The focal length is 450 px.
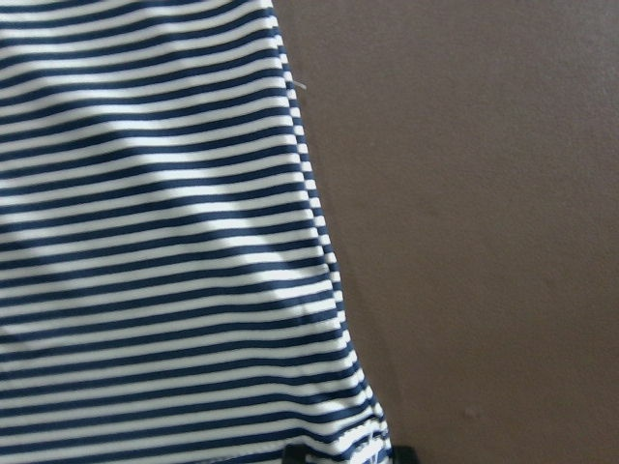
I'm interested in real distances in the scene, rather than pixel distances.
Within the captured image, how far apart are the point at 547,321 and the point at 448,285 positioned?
0.035 metres

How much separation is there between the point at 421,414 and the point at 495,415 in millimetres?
25

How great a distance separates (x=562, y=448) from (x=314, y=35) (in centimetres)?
16.2

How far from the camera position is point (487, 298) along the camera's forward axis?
151 millimetres

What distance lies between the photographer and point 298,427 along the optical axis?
14.4cm

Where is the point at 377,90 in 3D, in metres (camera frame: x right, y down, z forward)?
(0.023, -0.048, 0.153)

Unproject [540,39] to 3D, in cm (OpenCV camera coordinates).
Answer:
(7.8, -6.5, 15.2)

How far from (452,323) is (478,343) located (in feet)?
0.036

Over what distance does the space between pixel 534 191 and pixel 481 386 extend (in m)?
0.068

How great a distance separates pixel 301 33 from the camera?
15.5cm

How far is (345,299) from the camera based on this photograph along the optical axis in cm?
15.1

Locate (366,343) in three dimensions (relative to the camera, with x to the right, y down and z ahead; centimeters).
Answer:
(1.9, 3.8, 15.1)

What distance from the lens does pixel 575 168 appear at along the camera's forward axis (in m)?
0.151

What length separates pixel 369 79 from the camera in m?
0.153

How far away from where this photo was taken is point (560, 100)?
0.151 meters

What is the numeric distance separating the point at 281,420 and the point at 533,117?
0.431 feet

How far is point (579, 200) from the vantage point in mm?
151

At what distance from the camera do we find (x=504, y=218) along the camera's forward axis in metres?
0.151
